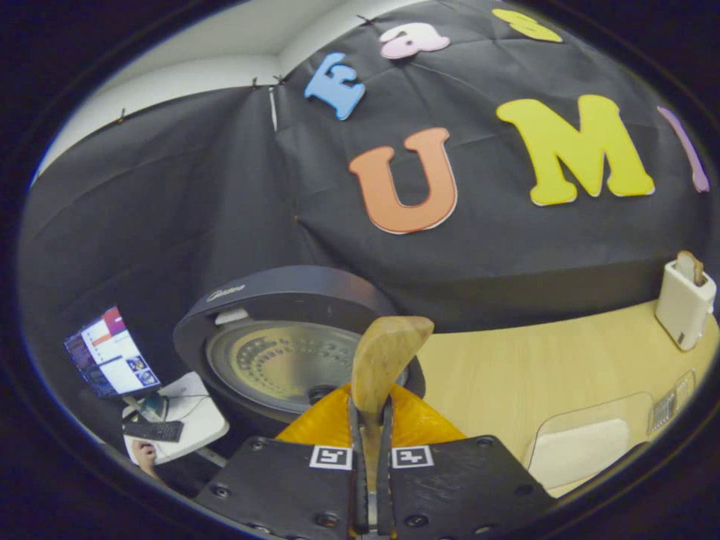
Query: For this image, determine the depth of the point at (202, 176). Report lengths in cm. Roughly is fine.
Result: 69 cm from the camera.
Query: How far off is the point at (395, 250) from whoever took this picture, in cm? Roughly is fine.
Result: Close to 75 cm.
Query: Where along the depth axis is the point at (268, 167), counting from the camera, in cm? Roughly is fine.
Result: Estimated at 84 cm.
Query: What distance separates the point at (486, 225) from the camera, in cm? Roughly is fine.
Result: Around 57 cm.
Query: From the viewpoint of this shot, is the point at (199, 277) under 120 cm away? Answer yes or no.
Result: yes
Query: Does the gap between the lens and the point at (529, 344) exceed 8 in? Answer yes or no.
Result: yes
